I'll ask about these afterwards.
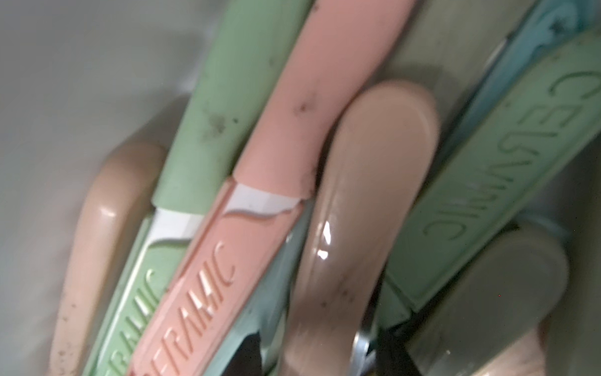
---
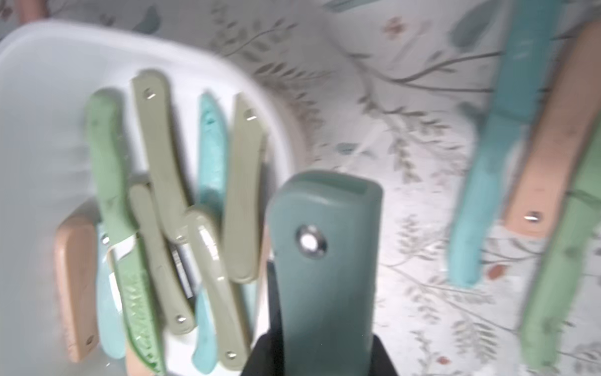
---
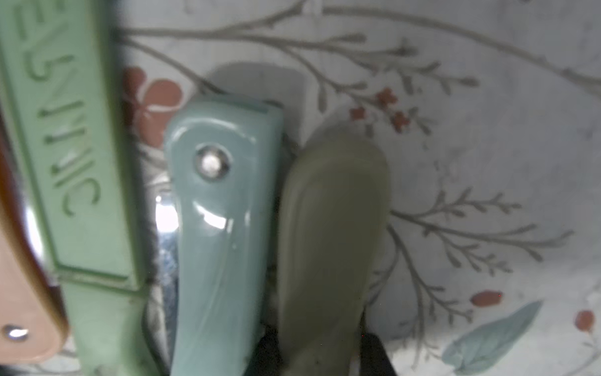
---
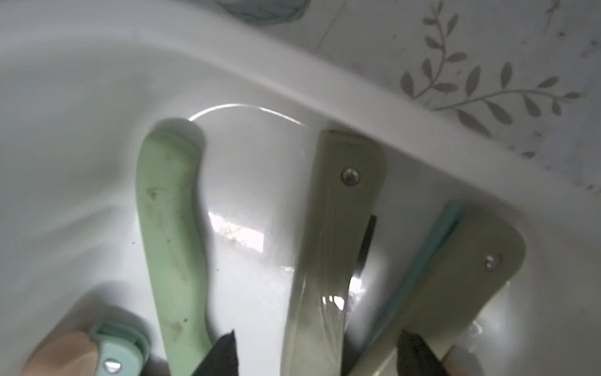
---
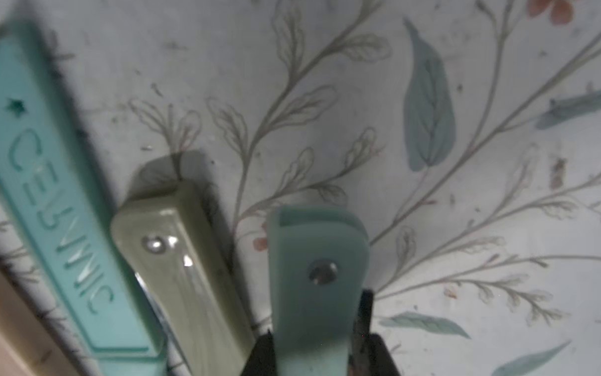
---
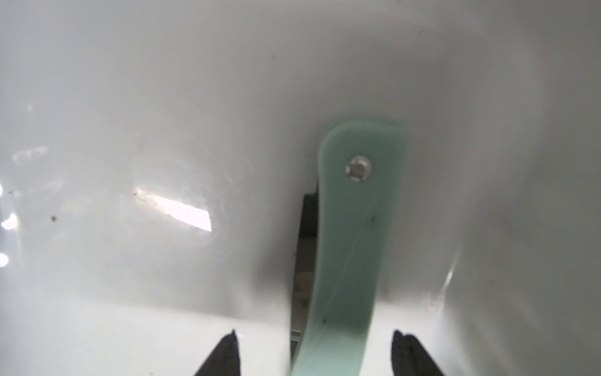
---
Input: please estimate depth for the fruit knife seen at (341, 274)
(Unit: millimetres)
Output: 92 mm
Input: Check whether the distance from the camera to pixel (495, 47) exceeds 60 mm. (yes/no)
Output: yes
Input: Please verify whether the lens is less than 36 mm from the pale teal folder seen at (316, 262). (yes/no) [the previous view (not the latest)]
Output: no
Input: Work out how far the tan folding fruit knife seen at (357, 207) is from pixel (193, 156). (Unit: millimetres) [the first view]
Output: 40 mm
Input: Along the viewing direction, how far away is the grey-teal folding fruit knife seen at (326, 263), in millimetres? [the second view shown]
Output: 71 mm
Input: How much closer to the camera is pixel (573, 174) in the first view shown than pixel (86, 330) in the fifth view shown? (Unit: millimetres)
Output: 22 mm
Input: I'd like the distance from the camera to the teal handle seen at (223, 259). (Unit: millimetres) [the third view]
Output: 74 mm
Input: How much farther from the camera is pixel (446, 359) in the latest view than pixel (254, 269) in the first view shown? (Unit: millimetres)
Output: 33 mm
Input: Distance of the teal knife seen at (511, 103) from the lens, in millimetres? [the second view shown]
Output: 154 mm
